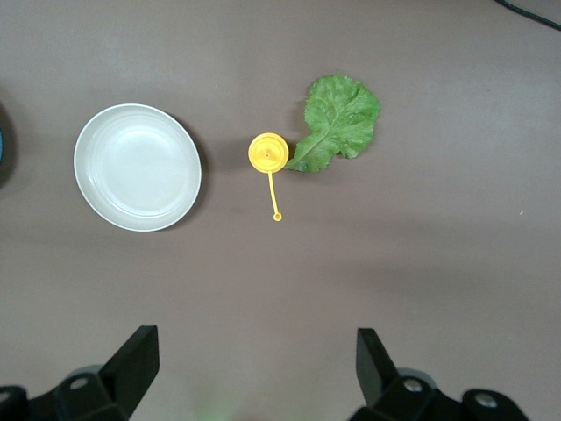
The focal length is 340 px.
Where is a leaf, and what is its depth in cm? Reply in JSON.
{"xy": [342, 110], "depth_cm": 51.4}
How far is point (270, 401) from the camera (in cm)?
64.7
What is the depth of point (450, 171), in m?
0.541
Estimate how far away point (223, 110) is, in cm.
52.5
